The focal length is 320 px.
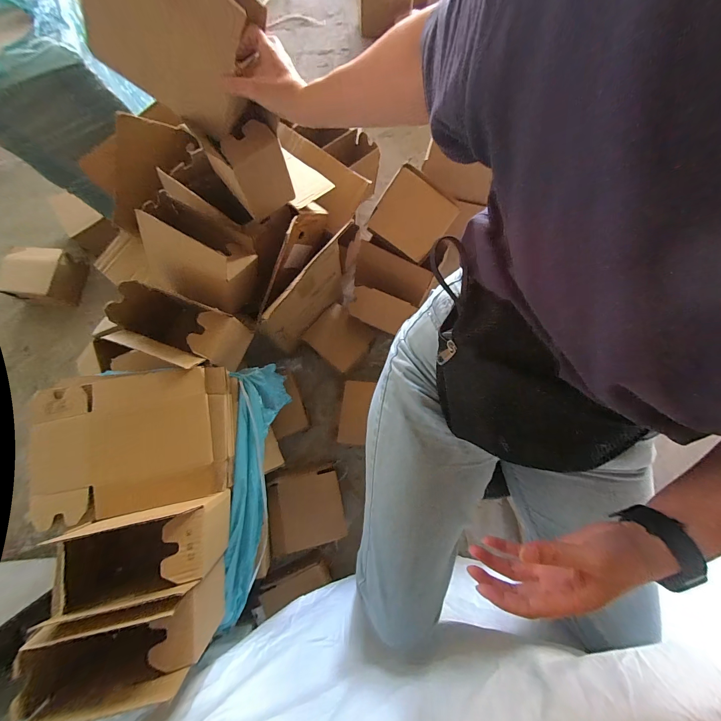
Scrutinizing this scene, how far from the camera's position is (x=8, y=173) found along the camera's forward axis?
117.8 cm

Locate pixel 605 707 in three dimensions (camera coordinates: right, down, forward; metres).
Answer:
(0.244, 0.345, 0.314)

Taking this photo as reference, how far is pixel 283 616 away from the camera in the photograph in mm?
614

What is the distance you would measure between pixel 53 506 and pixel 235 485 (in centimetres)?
25.1

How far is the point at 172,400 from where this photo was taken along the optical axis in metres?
0.509

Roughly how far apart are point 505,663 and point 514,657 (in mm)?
19

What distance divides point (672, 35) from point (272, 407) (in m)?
0.741

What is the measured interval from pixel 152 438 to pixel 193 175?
542 mm

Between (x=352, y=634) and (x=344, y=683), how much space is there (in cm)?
12.5

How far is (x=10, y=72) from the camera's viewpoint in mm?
557

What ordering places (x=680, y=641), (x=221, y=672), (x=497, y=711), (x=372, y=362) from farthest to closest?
(x=372, y=362) → (x=221, y=672) → (x=680, y=641) → (x=497, y=711)

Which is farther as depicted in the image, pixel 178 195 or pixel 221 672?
pixel 178 195

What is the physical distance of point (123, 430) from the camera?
1.593 ft

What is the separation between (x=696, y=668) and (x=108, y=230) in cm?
164.6

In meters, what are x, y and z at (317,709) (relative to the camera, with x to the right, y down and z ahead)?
(-0.052, 0.417, 0.376)

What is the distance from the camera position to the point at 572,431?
1.002 ft

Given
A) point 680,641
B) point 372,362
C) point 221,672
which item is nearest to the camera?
point 680,641

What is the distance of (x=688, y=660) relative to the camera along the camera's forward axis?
36.0cm

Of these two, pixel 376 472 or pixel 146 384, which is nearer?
pixel 376 472

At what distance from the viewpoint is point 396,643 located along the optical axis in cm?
43.4

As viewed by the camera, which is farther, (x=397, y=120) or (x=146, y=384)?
(x=146, y=384)

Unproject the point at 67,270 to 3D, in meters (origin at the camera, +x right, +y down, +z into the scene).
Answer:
(-0.965, -0.297, 1.038)

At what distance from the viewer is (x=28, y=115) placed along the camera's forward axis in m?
0.612
